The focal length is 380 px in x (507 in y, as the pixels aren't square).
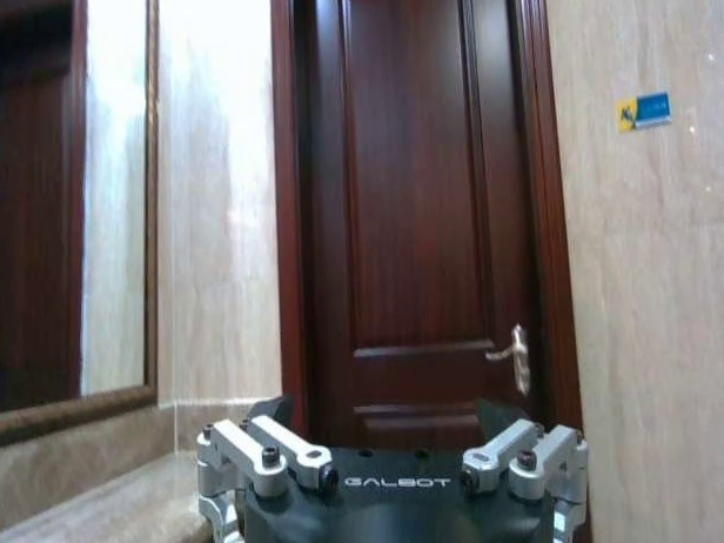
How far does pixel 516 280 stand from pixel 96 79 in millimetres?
1538

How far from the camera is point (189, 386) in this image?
1219mm

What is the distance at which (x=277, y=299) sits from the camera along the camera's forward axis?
3.908ft

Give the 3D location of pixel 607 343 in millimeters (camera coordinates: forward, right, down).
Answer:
(978, 639, 142)

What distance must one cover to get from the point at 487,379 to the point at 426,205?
0.441 m

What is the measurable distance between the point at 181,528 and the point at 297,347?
18.98 inches

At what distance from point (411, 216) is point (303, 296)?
0.389 meters

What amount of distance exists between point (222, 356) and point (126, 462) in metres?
0.326

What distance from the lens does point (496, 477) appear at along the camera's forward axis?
0.120 m

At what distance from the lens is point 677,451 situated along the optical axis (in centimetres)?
92.3

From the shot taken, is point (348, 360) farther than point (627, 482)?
Yes

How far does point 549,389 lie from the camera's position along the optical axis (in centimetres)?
101.9

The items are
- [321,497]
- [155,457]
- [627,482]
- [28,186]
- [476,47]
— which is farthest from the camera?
[28,186]

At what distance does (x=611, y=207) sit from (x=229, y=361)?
115.1 centimetres

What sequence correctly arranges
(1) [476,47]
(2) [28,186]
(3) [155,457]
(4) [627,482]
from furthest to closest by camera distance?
1. (2) [28,186]
2. (1) [476,47]
3. (3) [155,457]
4. (4) [627,482]

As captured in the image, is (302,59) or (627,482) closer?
(627,482)

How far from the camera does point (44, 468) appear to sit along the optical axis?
0.809m

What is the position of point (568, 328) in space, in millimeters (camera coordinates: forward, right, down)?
(984, 540, 112)

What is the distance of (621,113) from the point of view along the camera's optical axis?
3.359 ft

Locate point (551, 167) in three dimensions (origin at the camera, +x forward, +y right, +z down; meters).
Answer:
(1.033, 0.518, -0.212)

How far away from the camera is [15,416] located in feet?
2.486

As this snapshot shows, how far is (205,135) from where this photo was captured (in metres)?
1.301
